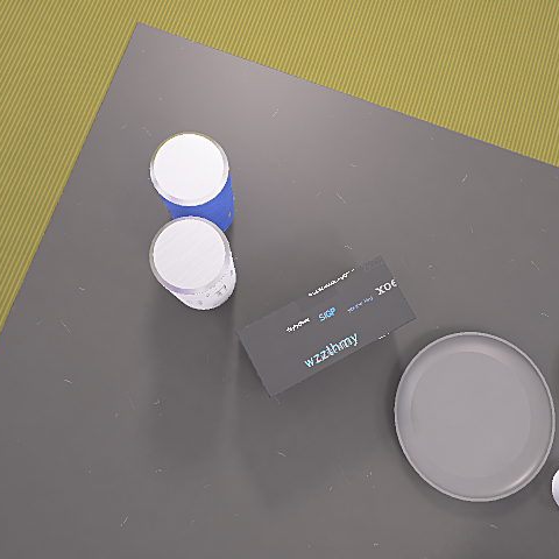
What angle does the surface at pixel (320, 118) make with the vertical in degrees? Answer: 90
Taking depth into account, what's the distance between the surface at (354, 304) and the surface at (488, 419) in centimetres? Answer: 20.4
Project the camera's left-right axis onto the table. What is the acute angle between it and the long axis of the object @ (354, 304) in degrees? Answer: 28
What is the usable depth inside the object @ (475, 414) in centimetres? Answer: 1.0
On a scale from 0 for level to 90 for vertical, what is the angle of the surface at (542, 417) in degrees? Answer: 27
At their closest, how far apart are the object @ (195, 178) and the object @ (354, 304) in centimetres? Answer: 10.5
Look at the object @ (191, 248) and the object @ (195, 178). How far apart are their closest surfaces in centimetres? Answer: 0.9
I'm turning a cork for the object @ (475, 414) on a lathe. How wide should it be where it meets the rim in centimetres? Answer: 16.2
